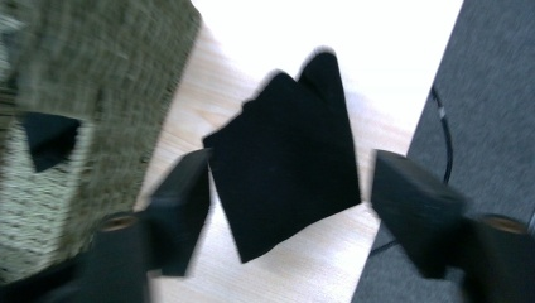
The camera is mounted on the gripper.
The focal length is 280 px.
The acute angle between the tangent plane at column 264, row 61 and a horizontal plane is 0°.
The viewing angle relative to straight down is 6°.
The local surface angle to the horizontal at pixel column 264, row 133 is 2°.
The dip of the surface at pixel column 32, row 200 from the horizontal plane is 0°.
